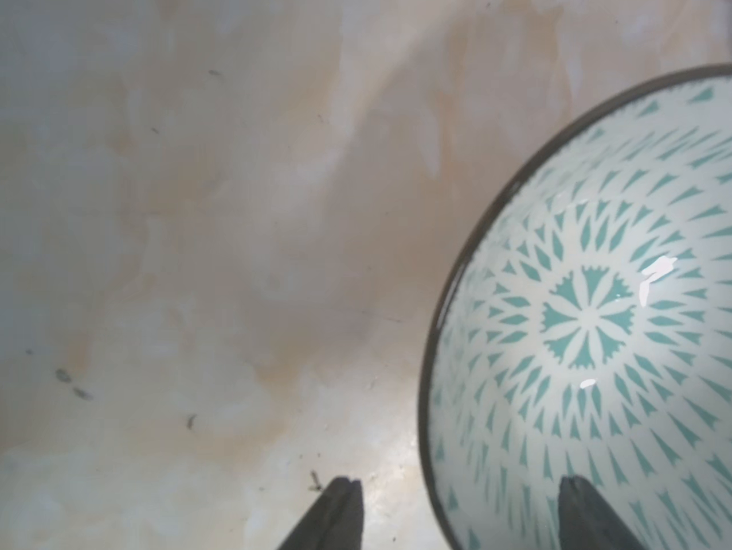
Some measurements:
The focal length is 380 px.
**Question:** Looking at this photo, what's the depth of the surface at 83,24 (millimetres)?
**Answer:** 109

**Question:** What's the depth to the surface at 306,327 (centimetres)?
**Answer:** 12.1

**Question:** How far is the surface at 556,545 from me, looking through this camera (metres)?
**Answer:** 0.089

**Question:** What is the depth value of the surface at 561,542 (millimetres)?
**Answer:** 83

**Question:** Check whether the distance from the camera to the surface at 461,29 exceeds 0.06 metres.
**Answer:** yes

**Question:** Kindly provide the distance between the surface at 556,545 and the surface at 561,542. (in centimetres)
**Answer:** 0.8

